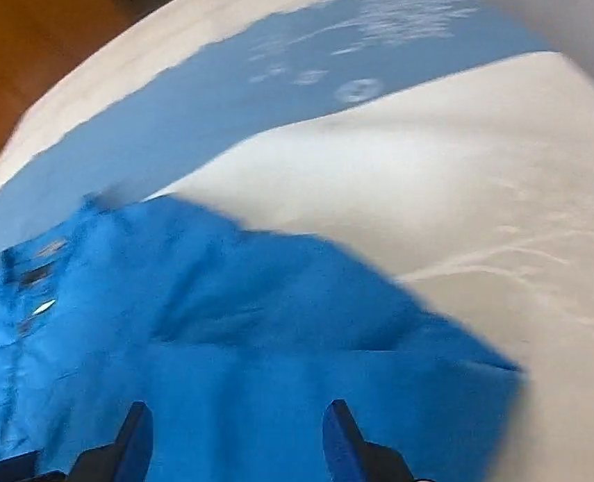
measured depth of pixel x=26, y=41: 63.1 inches
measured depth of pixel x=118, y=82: 26.2 inches
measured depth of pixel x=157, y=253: 10.9 inches
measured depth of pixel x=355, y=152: 11.4 inches
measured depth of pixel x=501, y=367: 6.2 inches
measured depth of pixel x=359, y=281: 8.2 inches
